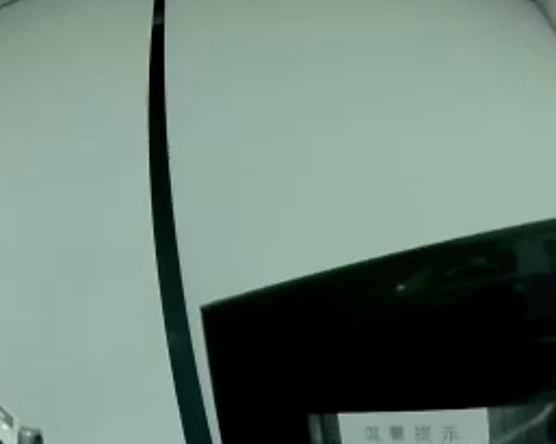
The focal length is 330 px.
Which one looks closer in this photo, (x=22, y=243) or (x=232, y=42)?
(x=22, y=243)

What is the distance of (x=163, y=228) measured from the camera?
866mm

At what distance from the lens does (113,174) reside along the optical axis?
0.881 meters

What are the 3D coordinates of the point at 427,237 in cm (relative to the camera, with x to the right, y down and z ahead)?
(42.0, 2.6, 88.9)

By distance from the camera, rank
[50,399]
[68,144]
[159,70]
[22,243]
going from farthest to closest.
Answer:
[159,70] > [68,144] > [22,243] > [50,399]

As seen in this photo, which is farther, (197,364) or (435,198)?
(435,198)

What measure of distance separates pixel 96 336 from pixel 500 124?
1368mm

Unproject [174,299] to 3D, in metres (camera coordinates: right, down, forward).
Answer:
(-0.270, 0.188, 0.816)

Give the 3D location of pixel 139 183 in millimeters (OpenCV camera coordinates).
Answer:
(-360, -114, 874)

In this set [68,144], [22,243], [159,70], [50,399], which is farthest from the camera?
[159,70]

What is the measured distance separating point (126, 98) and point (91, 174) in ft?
0.825

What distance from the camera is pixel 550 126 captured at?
1032 millimetres

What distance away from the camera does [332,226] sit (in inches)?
35.30

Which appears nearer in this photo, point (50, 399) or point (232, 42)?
point (50, 399)

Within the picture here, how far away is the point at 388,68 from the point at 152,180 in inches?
32.07

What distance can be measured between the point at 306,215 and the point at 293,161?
164 millimetres

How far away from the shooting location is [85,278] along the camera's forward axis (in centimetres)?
77.9

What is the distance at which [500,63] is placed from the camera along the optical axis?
1.068m

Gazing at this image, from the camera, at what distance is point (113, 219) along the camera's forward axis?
836 millimetres

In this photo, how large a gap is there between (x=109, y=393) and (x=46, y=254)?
1.319 ft

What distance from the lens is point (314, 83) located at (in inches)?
41.31

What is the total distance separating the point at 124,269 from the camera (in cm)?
79.1

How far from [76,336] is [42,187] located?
0.436m
